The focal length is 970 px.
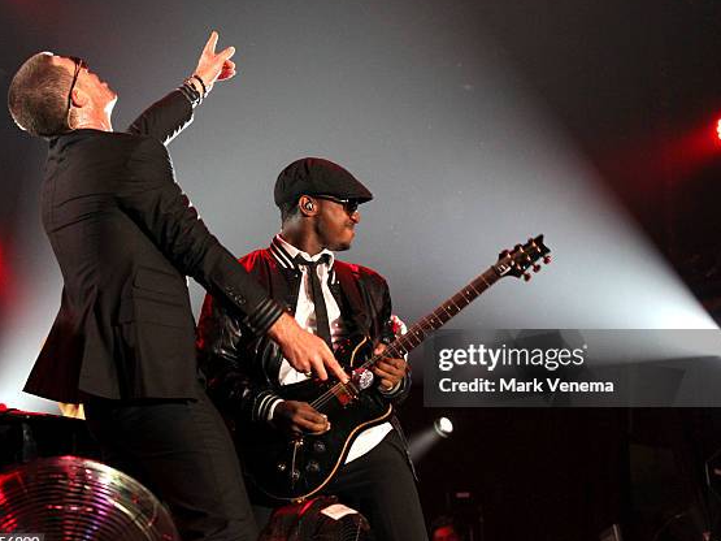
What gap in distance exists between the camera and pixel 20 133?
258 inches

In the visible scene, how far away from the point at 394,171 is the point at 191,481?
4.37m

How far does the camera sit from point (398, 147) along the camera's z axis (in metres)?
6.37

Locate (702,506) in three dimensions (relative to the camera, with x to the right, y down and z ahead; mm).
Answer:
(2252, 1554, 6428)

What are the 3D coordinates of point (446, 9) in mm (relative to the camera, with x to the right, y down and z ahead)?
(568, -1726, 6453)

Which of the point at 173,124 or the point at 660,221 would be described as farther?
the point at 660,221

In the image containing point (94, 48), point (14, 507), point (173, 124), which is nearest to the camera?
point (14, 507)

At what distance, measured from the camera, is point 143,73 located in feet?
20.7

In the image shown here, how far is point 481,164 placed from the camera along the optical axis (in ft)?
21.0

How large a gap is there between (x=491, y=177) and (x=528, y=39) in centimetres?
100

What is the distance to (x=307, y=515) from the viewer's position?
3.16 metres

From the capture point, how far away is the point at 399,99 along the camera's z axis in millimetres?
6371

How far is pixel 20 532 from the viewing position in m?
2.10

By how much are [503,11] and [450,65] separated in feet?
1.72

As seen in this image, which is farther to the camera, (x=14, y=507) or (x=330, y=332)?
(x=330, y=332)

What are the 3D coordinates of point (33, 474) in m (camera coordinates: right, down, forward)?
(-0.72, 0.45, 2.15)

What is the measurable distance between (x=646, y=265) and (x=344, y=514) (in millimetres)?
3885

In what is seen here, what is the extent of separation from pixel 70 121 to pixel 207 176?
12.2 feet

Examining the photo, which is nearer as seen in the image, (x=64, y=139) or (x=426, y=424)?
(x=64, y=139)

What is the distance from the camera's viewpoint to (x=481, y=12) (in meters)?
6.48

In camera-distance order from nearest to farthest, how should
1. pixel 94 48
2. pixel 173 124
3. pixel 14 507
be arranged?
pixel 14 507 → pixel 173 124 → pixel 94 48

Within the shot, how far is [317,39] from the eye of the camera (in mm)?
6383

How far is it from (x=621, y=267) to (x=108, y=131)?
4633mm
